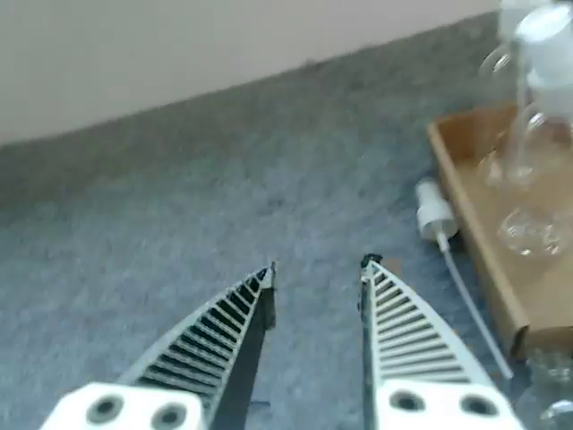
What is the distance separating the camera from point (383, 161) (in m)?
0.321

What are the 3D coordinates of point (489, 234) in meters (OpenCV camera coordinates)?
(0.126, 0.012, 0.253)

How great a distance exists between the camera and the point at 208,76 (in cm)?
46.1

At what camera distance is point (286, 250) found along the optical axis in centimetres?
29.5

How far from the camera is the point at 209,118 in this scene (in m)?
0.439

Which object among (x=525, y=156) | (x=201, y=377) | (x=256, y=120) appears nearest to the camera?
(x=201, y=377)

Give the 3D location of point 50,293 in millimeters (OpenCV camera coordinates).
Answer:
(-199, 67, 342)

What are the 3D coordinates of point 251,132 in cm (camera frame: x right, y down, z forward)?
(-3.5, -8.1, 40.1)

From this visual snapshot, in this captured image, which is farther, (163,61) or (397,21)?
(163,61)

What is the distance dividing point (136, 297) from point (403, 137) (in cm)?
24.7

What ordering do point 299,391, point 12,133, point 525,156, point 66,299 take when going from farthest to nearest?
point 12,133 > point 66,299 > point 525,156 > point 299,391

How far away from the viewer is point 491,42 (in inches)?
14.72

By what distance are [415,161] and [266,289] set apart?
22.5 centimetres

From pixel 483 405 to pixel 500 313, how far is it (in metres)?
0.140

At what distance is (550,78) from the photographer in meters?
0.154

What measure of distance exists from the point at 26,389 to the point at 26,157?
1.074 feet

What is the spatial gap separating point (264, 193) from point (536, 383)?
22.4 centimetres

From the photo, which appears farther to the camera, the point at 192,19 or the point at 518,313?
the point at 192,19

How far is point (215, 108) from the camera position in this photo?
1.473ft

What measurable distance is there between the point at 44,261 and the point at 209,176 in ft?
0.555

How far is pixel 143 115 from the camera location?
488mm

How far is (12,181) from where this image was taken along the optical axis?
48.3 centimetres

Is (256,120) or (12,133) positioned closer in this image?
(256,120)
